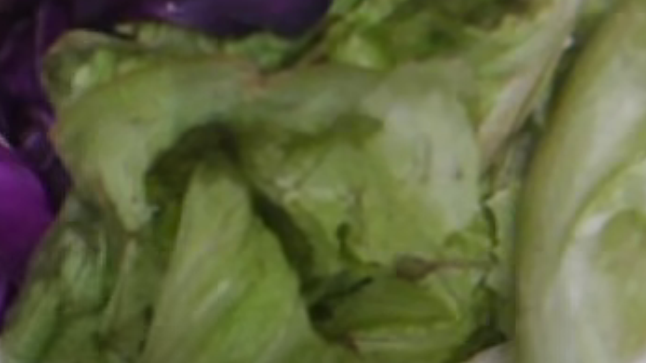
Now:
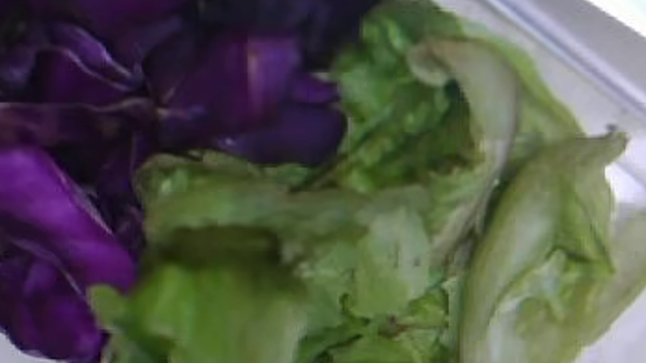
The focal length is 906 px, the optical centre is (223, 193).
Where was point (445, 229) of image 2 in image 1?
[492, 117]
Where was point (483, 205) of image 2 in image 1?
[546, 81]
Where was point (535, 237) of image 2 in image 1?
[629, 120]
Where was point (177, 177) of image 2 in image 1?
[98, 62]
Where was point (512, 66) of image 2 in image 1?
out of view
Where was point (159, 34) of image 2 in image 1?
out of view
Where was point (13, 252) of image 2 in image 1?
out of view
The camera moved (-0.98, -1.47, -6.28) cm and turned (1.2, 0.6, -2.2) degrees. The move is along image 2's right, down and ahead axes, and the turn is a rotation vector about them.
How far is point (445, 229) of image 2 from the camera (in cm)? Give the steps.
Match in image 1: (492, 117)
Lens distortion: small
Corrected for the turn = (492, 117) rotated by (-1.2, -0.6, 2.2) degrees = (484, 146)
Disparity in y = 146 - 229 = -83 px
Pixels from centre = 146 - 193 = -47 px
Depth = (focal length * move down - pixels from centre * move ahead) / disparity = (906 * (-1.47) - (-47) * (-6.28)) / (-83) = (-1331.82 - 295.16) / (-83) = -1626.98 / (-83) = 19.6 cm
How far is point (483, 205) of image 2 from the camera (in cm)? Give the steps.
Match in image 1: (546, 81)
Lens distortion: small
Corrected for the turn = (546, 81) rotated by (-1.2, -0.6, 2.2) degrees = (538, 113)
Disparity in y = 113 - 205 = -92 px
Pixels from centre = 113 - 193 = -80 px
Depth = (focal length * move down - pixels from centre * move ahead) / disparity = (906 * (-1.47) - (-80) * (-6.28)) / (-92) = (-1331.82 - 502.4) / (-92) = -1834.22 / (-92) = 19.9 cm
